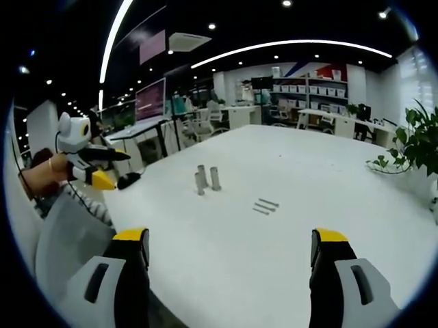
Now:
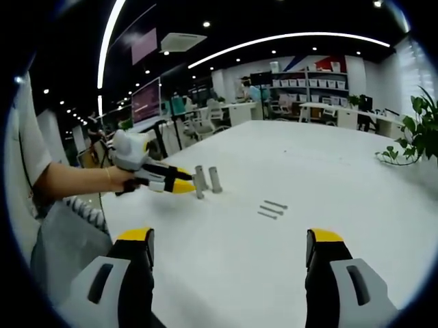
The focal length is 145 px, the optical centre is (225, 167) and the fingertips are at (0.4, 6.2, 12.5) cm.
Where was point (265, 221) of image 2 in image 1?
[258, 217]
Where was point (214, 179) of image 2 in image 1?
[214, 178]
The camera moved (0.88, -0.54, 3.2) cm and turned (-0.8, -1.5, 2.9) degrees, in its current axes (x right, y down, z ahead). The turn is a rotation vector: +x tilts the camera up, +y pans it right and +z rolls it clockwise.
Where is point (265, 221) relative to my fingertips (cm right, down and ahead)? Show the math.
Same point in image 1: (258, 217)
Lens distortion: small
With the camera's turn undone = (258, 217) rotated by (0.8, 1.5, -2.9) degrees = (264, 213)
Parallax in y = 213 - 221 = -8 px, too small to triangulate
Depth by eye ≈ 25.2 cm
Right of the camera ≈ 7.4 cm
Down from the camera ≈ 10.3 cm
Offset = (right, down, depth) - fingertips = (7.4, 10.3, 25.2) - (0.4, 6.2, 12.5) = (7.0, 4.1, 12.7) cm
Is that point where the fingertips would close? no
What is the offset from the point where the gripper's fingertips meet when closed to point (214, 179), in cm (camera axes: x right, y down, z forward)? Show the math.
Same point in image 1: (214, 178)
Lens distortion: small
With the camera's turn undone = (214, 178) rotated by (0.8, 1.5, -2.9) degrees = (218, 176)
Parallax in x = 218 - 214 = 4 px, too small to triangulate
Depth by eye ≈ 34.5 cm
Right of the camera = (x - centre x) · depth / focal length = (214 - 225) · 34.5 / 145 = -2.6 cm
Down from the camera = (y - centre y) · depth / focal length = (179 - 167) · 34.5 / 145 = 2.9 cm
Offset = (right, down, depth) - fingertips = (-2.6, 2.9, 34.5) - (0.4, 6.2, 12.5) = (-3.0, -3.3, 22.0) cm
Is that point where the fingertips would close? no
